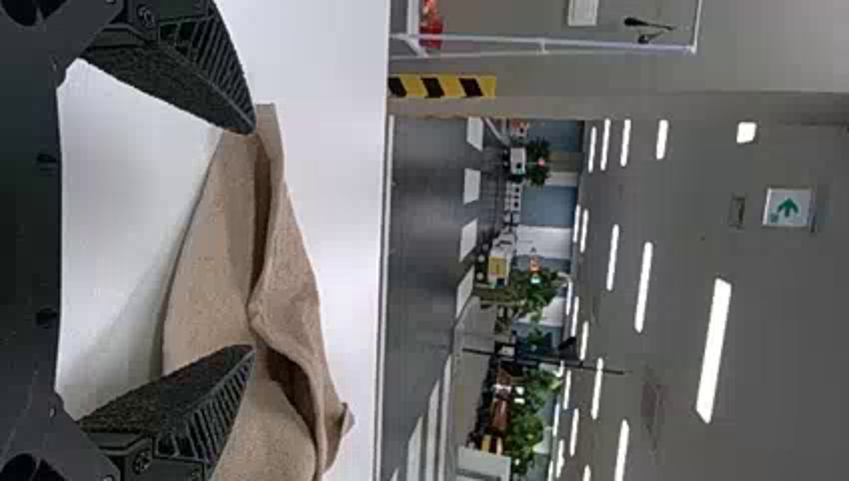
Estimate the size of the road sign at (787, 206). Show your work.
Actual size ≈ 23.5 cm
Edge pixels: (787, 189), (787, 227)
Apparent size = 227 − 189 = 38 px
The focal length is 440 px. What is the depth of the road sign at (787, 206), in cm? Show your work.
Distance = focal length × actual size / apparent size = 440 × 23.5 / 38 = 272.1 cm
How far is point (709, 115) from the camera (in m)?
2.31
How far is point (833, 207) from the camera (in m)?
2.50
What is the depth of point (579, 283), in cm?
1062.7
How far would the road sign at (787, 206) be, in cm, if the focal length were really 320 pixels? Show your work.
Distance = focal length × actual size / apparent size = 320 × 23.5 / 38 = 197.9 cm
